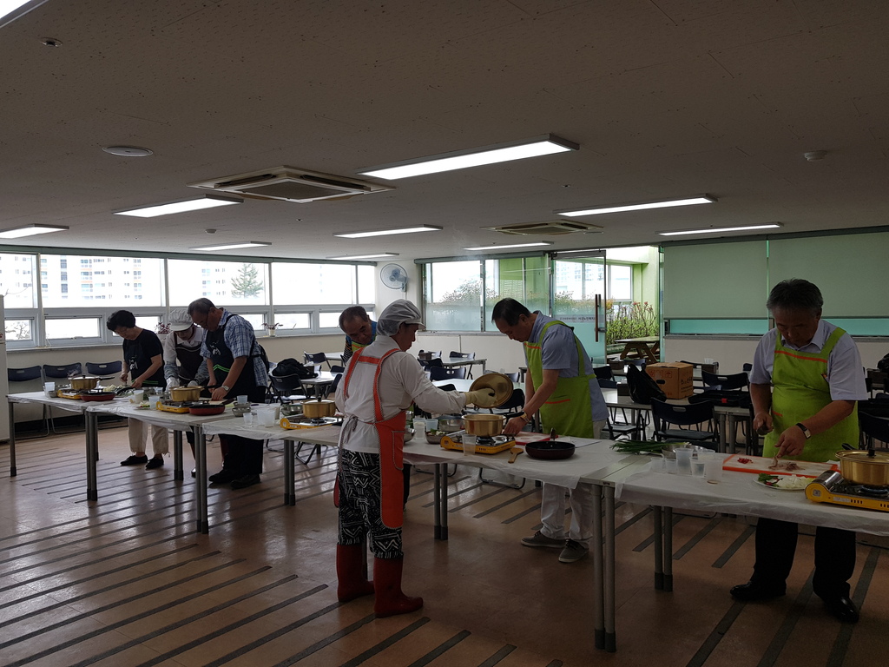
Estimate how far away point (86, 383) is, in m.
6.19
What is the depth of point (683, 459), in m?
3.05
